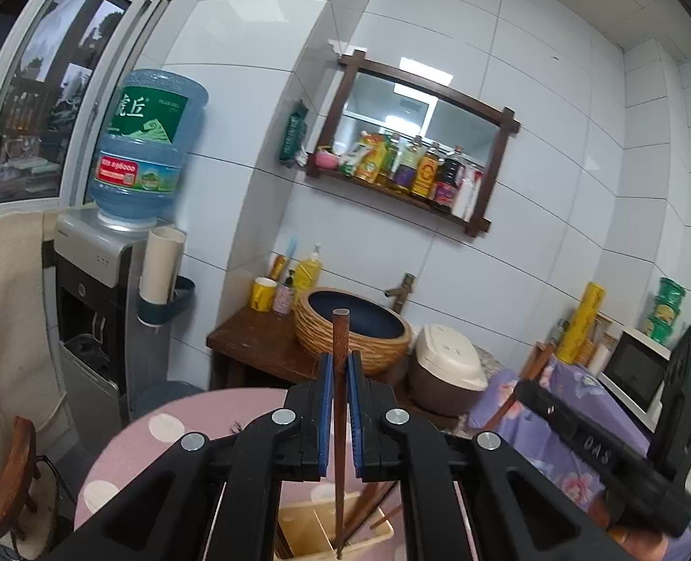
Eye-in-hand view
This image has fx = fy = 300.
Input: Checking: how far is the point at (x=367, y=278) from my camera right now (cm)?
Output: 117
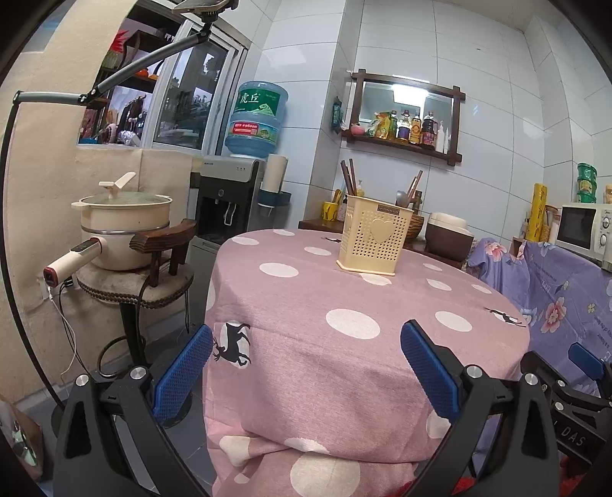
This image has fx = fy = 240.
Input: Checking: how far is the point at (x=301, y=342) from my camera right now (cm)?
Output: 23
